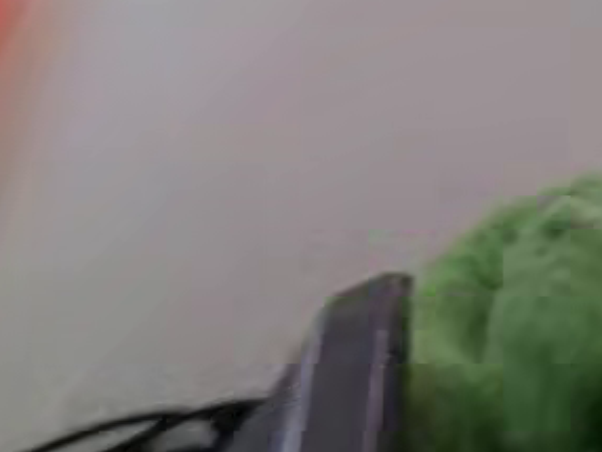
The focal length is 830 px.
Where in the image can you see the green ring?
(544, 371)

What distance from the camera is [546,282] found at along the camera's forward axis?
8.0 cm

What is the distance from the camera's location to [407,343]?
0.276 ft

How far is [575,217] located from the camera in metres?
0.086

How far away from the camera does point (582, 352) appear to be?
77 mm

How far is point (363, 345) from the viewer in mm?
77
